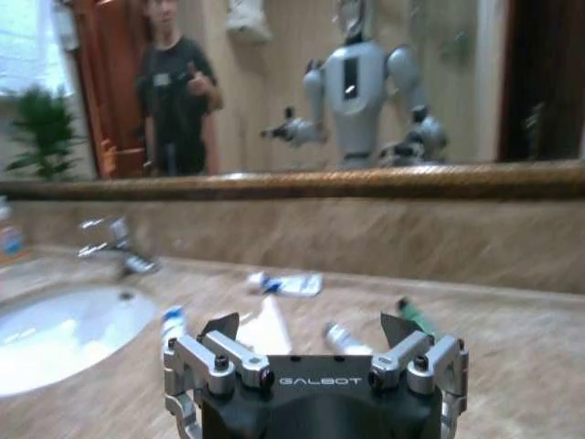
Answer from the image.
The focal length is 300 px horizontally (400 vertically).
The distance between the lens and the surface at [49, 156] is 120.9 centimetres.
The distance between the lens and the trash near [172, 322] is 48.9 centimetres.
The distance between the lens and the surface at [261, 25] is 251.4 centimetres.
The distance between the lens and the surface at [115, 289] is 72.9 centimetres.
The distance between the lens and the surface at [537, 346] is 42.3 centimetres.
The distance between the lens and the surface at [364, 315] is 53.0 centimetres.
